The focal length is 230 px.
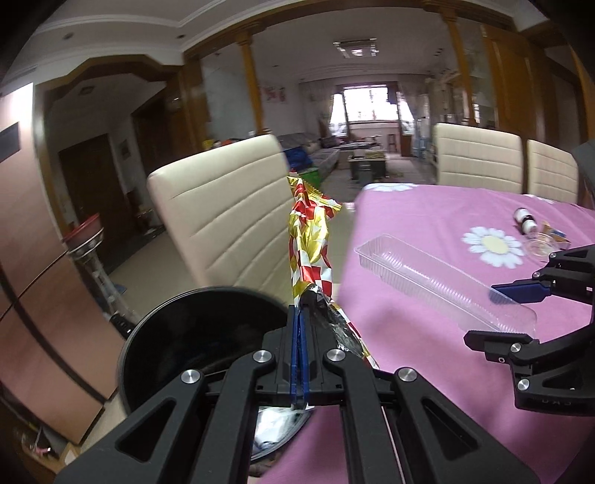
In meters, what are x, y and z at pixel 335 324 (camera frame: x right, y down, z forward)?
(0.020, 0.037, 0.116)

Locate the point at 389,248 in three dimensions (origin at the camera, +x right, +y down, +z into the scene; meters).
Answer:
(0.092, -0.005, 0.216)

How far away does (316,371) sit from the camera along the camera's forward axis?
0.07 meters

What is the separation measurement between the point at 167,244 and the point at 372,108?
17.733 feet

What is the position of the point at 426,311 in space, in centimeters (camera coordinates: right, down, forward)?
(14.8, 6.5, 22.8)

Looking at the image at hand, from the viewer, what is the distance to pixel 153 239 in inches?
119.31

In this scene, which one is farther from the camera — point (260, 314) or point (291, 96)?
point (291, 96)

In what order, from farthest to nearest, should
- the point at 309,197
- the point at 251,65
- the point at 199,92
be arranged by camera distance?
the point at 199,92, the point at 251,65, the point at 309,197

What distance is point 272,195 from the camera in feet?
1.82

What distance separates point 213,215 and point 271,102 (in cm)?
441.2

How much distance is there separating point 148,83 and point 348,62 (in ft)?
13.25

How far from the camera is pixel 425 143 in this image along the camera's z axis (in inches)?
163.52

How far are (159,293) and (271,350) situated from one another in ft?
6.84

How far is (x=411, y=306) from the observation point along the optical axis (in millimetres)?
240

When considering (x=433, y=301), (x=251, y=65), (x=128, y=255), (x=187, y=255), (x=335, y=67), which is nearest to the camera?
(x=433, y=301)

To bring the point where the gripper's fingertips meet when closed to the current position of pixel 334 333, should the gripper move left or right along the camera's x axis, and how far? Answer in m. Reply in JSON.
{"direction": "right", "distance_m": 0.019}

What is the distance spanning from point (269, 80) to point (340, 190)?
277.0 cm

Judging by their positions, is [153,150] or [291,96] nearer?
[153,150]

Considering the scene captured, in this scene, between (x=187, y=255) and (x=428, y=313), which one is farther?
(x=187, y=255)

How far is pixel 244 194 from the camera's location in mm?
469

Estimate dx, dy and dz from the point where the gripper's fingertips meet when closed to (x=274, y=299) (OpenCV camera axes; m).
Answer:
(-0.028, 0.020, 0.142)

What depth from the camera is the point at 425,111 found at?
157.89 inches

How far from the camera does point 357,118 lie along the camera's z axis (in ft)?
16.28

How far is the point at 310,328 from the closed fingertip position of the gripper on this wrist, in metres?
0.03

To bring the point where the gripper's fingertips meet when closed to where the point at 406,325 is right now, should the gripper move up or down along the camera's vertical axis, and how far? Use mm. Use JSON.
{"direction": "down", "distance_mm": 43}

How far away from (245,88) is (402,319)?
3643mm

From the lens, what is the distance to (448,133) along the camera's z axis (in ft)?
2.04
